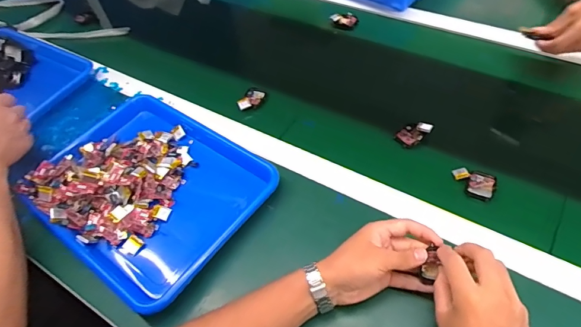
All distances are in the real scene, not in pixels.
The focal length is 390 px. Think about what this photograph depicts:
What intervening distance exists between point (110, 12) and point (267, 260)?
1217mm

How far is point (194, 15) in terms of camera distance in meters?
1.393

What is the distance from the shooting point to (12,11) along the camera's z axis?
101.5 cm

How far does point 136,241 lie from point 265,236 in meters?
0.169

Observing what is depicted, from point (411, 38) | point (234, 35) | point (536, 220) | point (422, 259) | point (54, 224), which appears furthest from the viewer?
point (234, 35)

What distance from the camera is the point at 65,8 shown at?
996 mm

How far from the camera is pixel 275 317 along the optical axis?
40.7 cm

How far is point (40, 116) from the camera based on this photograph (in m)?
0.723

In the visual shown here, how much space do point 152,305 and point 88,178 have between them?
0.243 metres

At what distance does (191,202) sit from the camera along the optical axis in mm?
570

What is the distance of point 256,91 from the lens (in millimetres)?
691

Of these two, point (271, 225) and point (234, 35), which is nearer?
point (271, 225)

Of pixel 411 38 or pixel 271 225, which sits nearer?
pixel 271 225

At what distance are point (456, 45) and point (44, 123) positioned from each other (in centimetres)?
77.7

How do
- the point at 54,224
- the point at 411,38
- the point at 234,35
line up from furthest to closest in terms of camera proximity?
the point at 234,35 > the point at 411,38 > the point at 54,224

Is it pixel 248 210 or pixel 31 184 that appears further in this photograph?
pixel 31 184

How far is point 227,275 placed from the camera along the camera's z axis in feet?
1.647

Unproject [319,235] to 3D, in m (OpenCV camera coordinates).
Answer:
(0.040, 0.098, 0.524)

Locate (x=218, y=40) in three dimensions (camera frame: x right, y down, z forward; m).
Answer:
(-0.284, -0.492, 1.595)

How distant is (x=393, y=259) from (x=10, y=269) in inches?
18.05

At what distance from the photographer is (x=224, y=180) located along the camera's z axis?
574mm

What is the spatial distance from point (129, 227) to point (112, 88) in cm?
34.7

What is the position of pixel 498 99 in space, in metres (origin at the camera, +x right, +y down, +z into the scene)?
(0.463, -0.142, 0.843)
